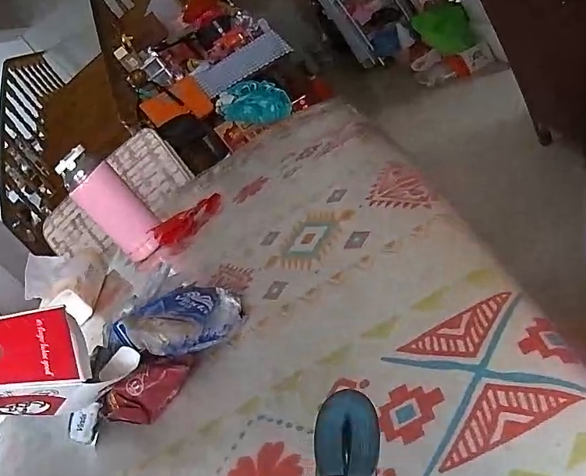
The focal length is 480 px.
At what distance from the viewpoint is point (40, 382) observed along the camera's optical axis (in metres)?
0.244

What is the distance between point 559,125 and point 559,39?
15.30 inches

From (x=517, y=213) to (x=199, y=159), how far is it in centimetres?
203.9

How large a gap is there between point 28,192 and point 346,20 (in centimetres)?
299.2

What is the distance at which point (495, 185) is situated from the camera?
166.7 cm

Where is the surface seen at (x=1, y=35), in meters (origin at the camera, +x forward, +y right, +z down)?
(4.524, -3.362, -2.630)

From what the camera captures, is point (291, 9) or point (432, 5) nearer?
point (432, 5)

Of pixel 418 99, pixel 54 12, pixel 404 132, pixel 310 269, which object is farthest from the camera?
pixel 54 12

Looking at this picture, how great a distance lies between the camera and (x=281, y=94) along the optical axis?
8.631ft

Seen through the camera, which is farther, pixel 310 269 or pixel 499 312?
pixel 310 269

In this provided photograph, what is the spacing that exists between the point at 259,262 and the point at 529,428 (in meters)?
0.291

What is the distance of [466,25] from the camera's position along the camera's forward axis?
9.055ft

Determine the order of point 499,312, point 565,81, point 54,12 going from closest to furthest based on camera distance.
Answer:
1. point 499,312
2. point 565,81
3. point 54,12

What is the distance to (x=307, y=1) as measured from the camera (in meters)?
4.577

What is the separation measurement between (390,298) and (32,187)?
4.278 metres

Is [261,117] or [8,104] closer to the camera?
[261,117]

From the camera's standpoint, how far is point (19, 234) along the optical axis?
329.0 cm

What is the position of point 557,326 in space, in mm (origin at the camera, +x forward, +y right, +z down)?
(197, 123, 36)

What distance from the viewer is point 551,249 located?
1261mm

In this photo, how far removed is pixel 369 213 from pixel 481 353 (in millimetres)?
185

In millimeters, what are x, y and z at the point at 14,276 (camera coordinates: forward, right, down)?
(2777, -1830, 131)

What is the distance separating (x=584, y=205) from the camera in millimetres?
1319

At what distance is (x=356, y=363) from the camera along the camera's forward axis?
0.250m
